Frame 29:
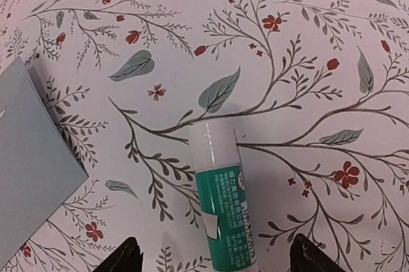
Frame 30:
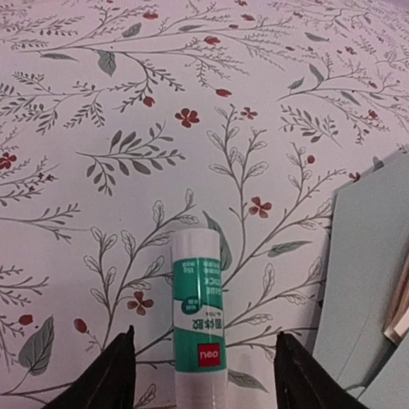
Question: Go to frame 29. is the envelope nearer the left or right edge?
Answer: left

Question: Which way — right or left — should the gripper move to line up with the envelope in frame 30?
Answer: right

